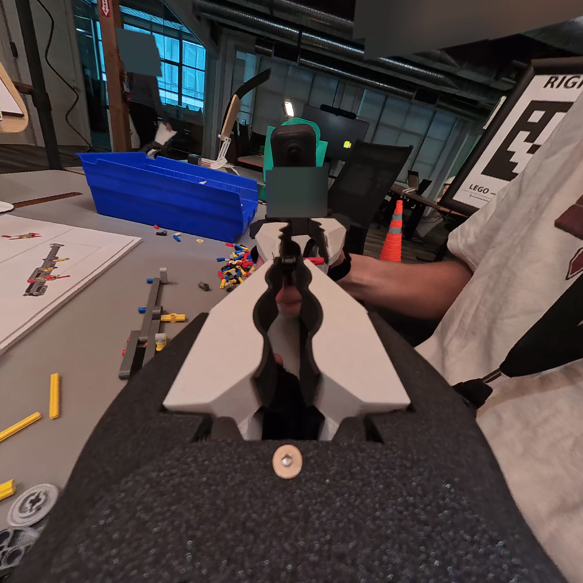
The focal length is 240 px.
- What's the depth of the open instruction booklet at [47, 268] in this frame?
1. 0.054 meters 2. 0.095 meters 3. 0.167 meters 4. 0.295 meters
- 4
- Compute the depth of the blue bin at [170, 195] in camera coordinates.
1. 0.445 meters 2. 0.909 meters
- 1
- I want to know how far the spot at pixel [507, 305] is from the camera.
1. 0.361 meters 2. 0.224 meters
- 2
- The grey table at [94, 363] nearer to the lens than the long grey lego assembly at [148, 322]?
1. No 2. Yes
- 2
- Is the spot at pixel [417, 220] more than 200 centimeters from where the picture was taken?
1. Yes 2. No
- 1
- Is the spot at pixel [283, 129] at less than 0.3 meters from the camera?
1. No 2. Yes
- 2
